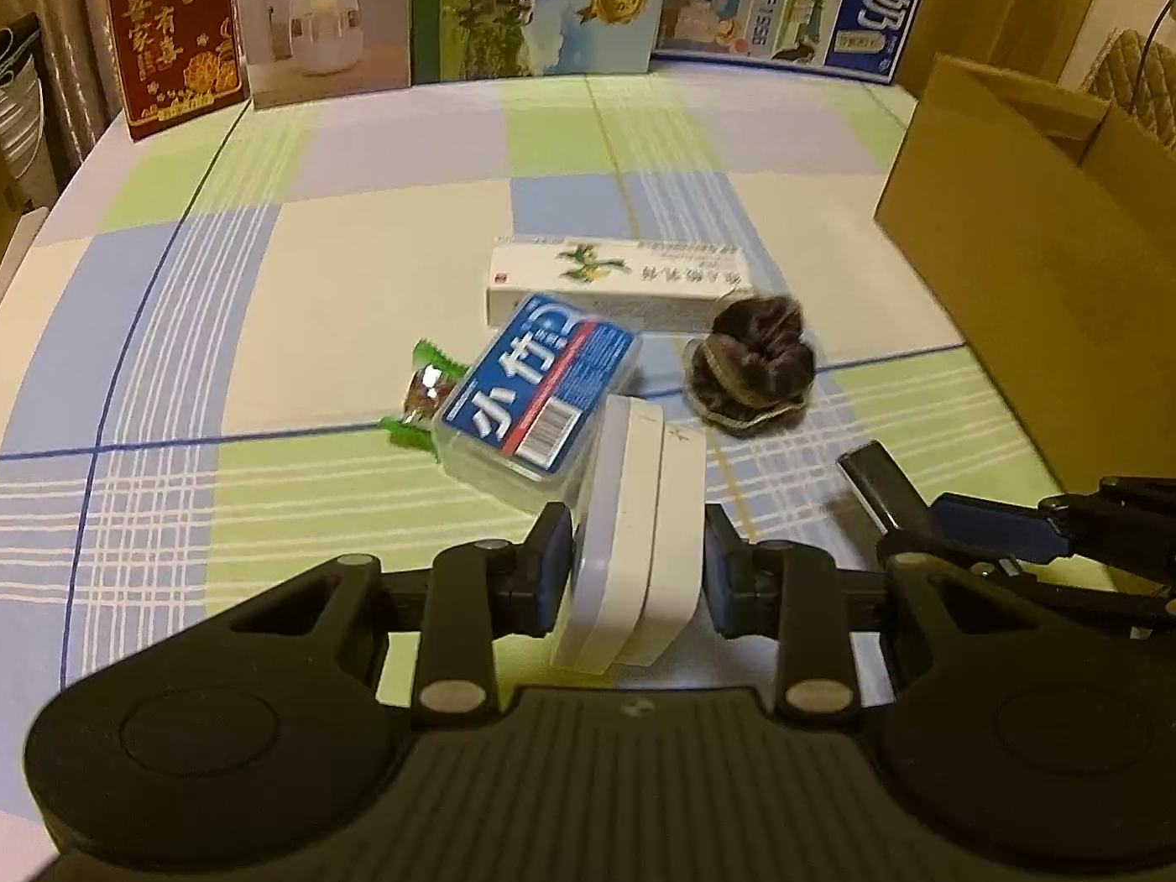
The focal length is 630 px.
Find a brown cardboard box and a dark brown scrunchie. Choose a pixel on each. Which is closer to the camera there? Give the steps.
Brown cardboard box: at (1145, 338), depth ≈ 21.1 cm
Dark brown scrunchie: at (753, 368), depth ≈ 26.1 cm
Depths: 21.1 < 26.1
Answer: brown cardboard box
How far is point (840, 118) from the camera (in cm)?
51.3
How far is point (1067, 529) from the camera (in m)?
0.16
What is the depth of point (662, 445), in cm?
14.6
